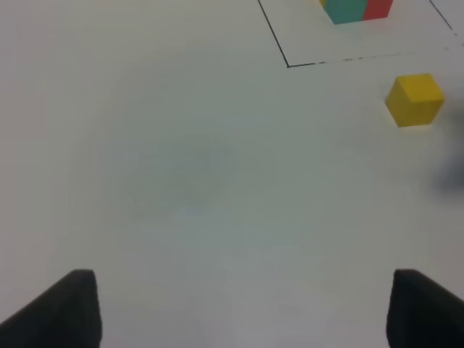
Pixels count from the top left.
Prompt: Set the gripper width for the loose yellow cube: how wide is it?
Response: 6.1cm

